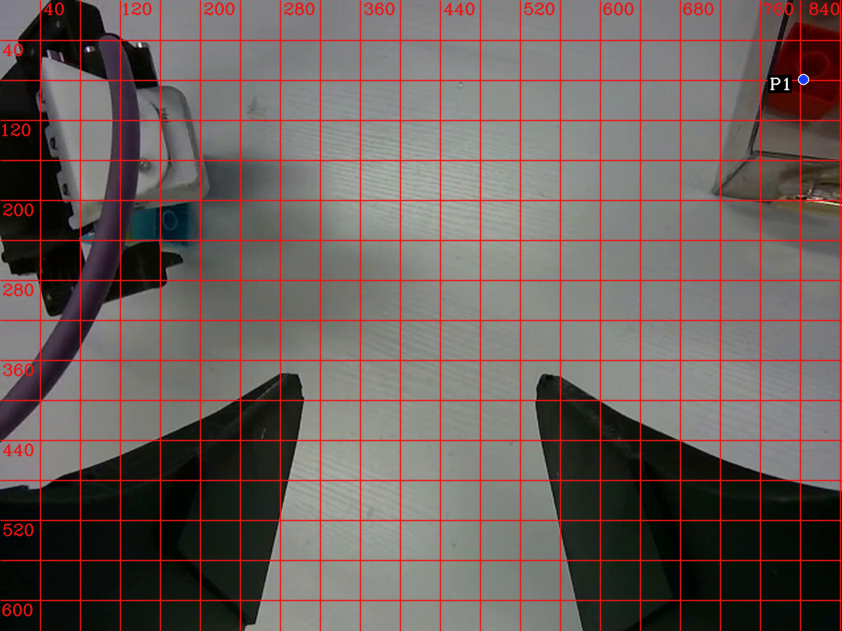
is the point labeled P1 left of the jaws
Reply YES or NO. NO.
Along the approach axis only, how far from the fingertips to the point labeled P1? 15.6 centimeters.
